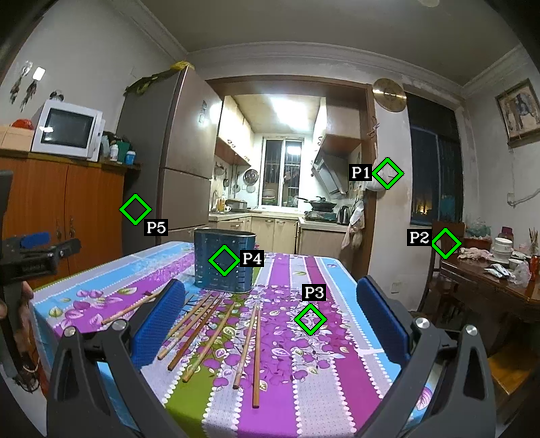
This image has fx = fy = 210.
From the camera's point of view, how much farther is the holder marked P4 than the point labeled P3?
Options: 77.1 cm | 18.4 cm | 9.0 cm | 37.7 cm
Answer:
9.0 cm
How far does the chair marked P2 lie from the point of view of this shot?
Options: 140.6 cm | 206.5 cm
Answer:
140.6 cm
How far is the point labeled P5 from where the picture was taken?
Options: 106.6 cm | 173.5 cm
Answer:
106.6 cm
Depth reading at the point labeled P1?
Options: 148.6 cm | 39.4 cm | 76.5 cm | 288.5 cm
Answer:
148.6 cm
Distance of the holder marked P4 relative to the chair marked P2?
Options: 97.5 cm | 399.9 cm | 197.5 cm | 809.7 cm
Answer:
197.5 cm
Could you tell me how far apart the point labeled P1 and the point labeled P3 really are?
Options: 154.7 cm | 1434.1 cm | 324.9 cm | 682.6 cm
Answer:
154.7 cm
